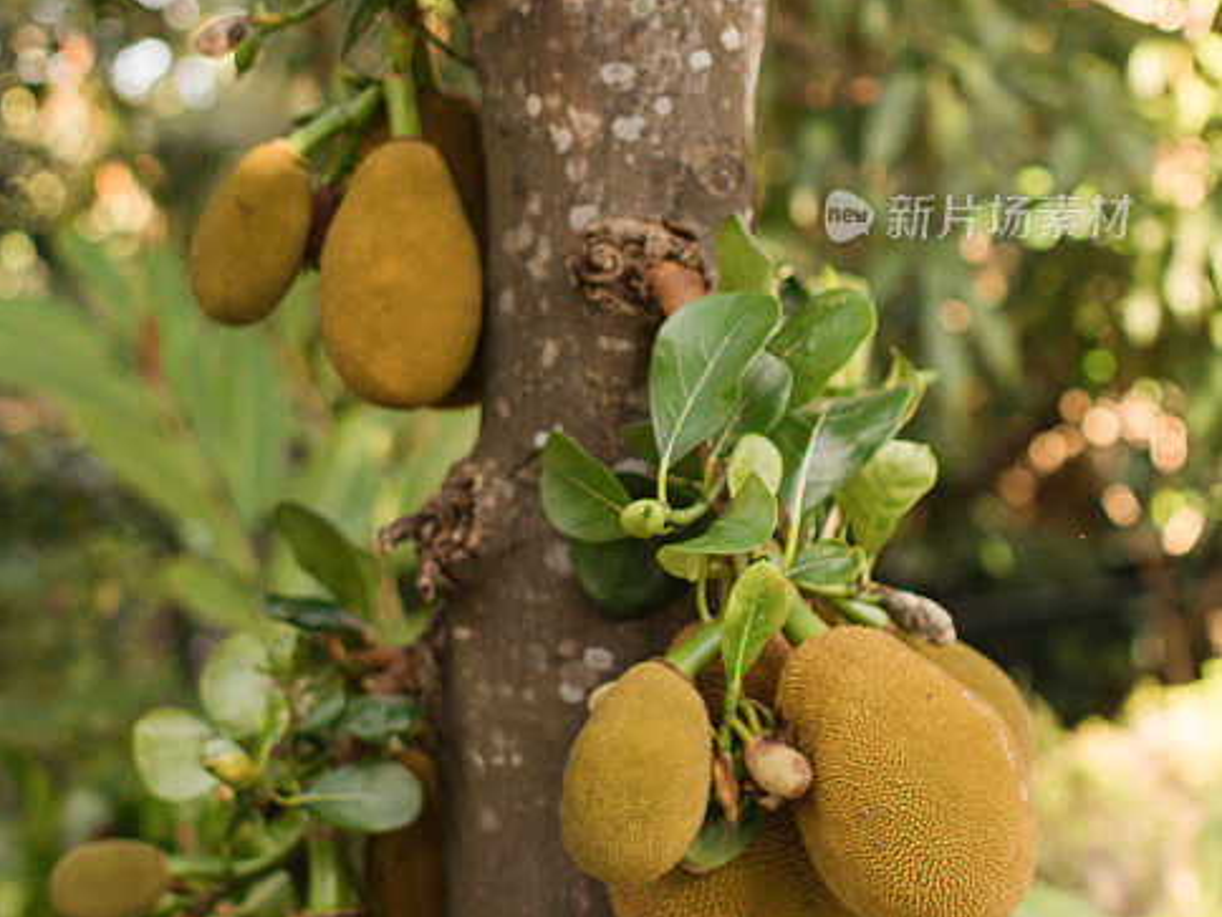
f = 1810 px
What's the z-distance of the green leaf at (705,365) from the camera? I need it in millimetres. 1182 mm
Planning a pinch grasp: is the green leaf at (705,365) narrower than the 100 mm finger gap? yep
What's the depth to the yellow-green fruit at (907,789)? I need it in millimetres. 1030 mm
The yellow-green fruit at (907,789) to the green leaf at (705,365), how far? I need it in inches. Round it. 12 in
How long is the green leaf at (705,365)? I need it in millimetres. 120 mm
